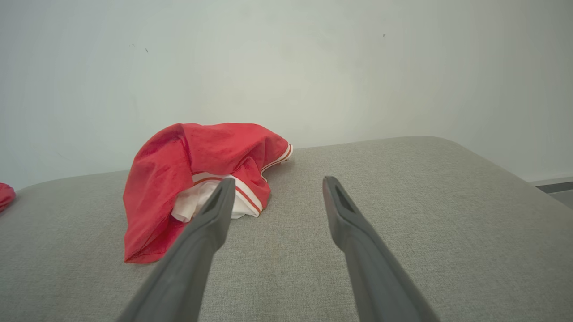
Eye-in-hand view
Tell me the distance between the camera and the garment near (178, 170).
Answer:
24.3 cm
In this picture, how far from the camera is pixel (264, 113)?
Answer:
60.0 cm
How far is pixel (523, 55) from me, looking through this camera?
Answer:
53.1 cm
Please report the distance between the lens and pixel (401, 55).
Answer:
53.7 cm
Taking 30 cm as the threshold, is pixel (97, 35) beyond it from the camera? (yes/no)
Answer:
yes
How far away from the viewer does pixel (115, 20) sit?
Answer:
49.6 cm
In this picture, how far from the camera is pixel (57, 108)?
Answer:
58.1 cm
